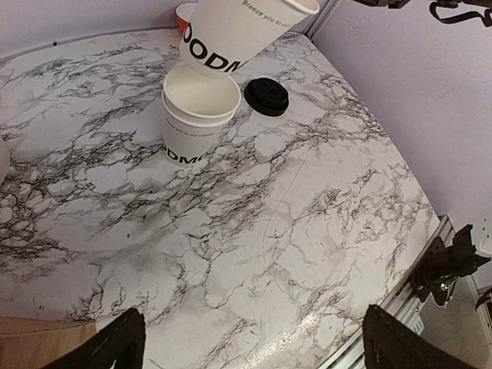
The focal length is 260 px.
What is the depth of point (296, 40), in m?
0.681
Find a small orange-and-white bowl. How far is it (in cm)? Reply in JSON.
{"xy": [185, 11], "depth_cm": 47.9}
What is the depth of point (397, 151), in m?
0.612
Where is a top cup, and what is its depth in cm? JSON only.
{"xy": [226, 32], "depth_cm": 18.0}
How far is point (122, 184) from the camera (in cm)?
31.5
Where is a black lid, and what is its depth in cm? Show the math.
Position in the image: (265, 94)
Endpoints: (246, 86), (287, 106)
Apparent span = √((287 − 246)² + (106 − 86)²) = 46 px
Physical span ≈ 8.6 cm
Distance from the camera = focal length × physical span / apparent span = 260 × 8.6 / 46 = 48.6 cm
